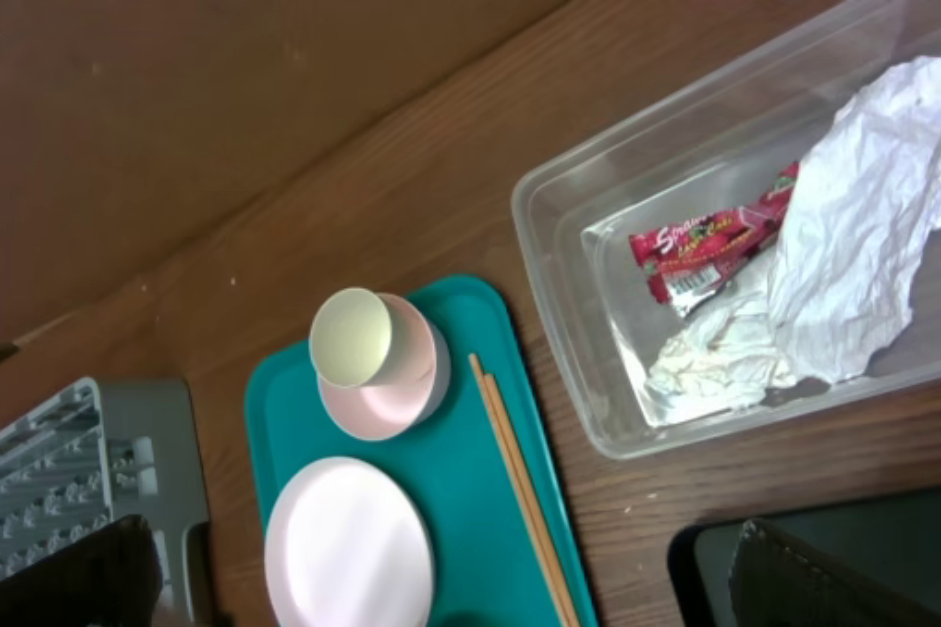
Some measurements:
If only the right half of the picture were kept, would the red shiny snack wrapper be cropped out? -> No.
Does the red shiny snack wrapper come after or before the image centre in a right-to-left scan? -> Before.
